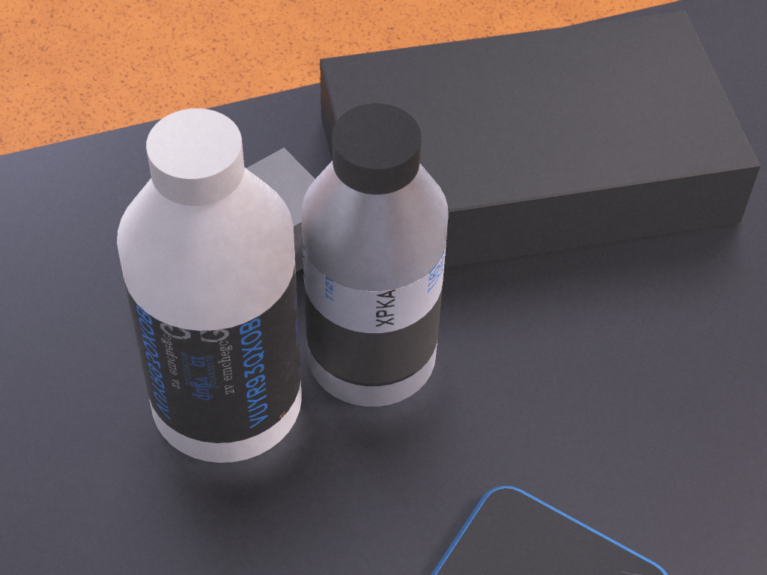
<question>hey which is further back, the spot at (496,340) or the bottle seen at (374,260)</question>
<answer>the spot at (496,340)</answer>
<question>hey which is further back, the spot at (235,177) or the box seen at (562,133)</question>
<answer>the box seen at (562,133)</answer>
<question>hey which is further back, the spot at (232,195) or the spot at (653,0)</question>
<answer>the spot at (653,0)</answer>
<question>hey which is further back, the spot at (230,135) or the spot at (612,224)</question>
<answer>the spot at (612,224)</answer>
